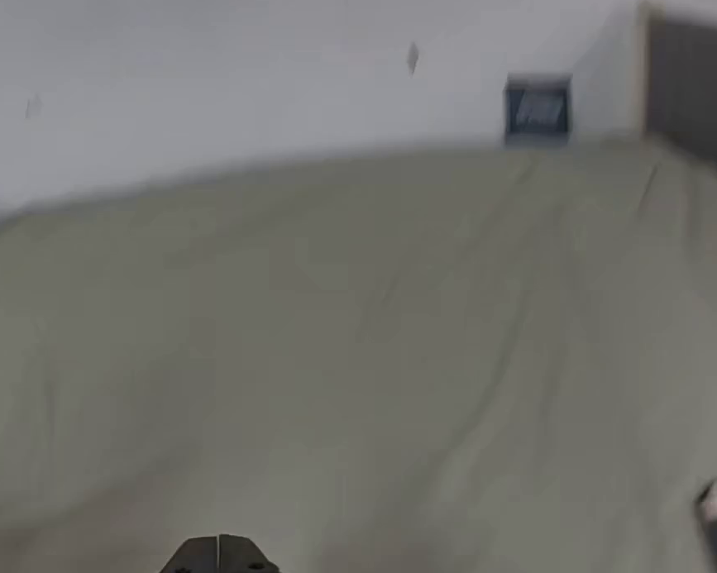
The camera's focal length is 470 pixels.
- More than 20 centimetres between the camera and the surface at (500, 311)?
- Yes
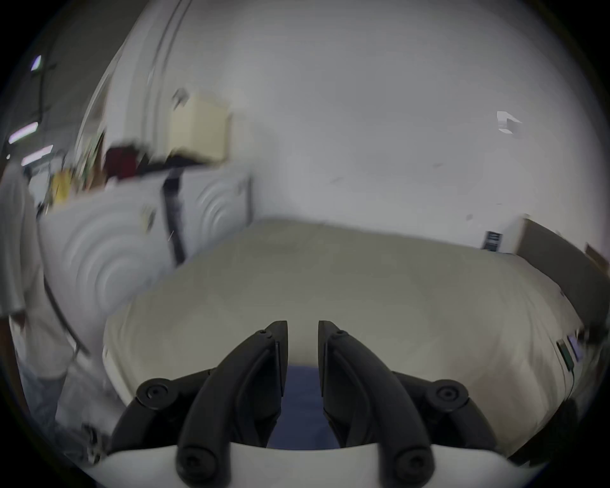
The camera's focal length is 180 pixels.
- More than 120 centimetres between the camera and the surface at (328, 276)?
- No
